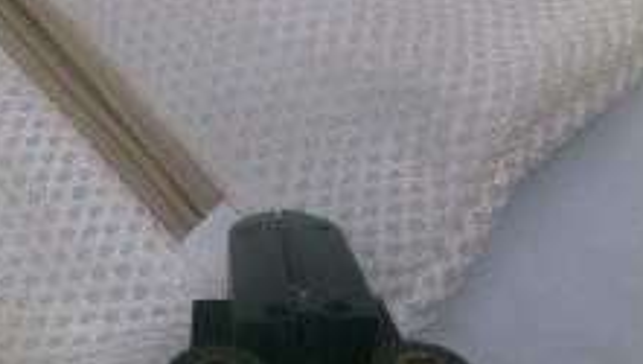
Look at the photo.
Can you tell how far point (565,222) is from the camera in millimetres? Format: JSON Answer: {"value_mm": 143}
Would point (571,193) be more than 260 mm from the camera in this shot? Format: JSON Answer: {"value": false}
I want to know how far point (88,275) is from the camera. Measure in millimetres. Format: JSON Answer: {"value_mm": 95}
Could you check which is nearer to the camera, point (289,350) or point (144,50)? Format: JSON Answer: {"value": "point (289,350)"}
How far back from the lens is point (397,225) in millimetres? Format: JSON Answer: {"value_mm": 107}
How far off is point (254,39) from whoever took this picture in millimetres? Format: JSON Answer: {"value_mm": 123}
